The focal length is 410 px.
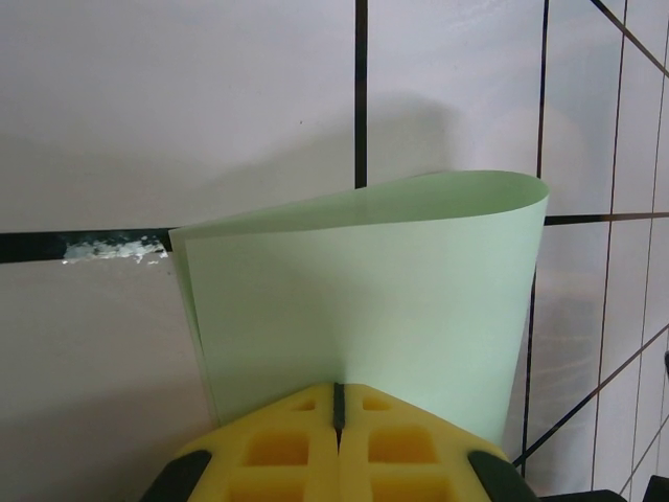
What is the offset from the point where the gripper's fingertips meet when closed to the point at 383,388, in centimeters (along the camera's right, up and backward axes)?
(1.0, 0.3, -0.2)

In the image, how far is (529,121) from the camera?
154 mm

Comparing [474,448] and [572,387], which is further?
[572,387]

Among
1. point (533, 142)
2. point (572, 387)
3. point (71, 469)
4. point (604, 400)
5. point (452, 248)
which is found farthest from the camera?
point (604, 400)

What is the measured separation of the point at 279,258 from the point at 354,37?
54 mm

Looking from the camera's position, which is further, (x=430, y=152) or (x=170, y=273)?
(x=430, y=152)

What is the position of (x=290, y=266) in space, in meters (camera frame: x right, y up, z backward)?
(-0.008, -0.002, -0.077)

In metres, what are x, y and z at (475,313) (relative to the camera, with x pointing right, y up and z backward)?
(0.035, -0.015, -0.101)

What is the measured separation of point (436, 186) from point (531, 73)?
0.267 ft

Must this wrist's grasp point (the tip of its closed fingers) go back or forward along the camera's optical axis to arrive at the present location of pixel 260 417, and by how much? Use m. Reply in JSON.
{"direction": "back", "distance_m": 0.019}

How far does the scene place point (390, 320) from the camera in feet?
0.298

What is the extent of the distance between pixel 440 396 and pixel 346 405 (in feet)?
0.125

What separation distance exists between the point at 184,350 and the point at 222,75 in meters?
0.049

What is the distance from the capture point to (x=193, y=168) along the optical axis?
7.1 cm

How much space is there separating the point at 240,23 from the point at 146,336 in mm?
57

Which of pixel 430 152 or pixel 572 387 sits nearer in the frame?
pixel 430 152

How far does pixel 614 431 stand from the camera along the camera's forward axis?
0.274 metres

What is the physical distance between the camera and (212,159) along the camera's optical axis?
0.073m

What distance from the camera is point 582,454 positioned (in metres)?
0.232

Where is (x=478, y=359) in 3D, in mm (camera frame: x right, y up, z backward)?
(38, -28, -109)

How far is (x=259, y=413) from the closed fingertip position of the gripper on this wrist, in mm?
23

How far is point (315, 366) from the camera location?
0.281 ft

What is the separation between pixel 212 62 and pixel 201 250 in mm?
33

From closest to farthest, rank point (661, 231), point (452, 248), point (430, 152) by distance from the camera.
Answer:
1. point (452, 248)
2. point (430, 152)
3. point (661, 231)

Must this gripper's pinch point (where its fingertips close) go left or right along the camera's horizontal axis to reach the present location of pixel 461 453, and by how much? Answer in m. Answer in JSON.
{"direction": "right", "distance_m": 0.018}

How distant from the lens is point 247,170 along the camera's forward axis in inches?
3.05

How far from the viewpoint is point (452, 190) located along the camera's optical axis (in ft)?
0.347
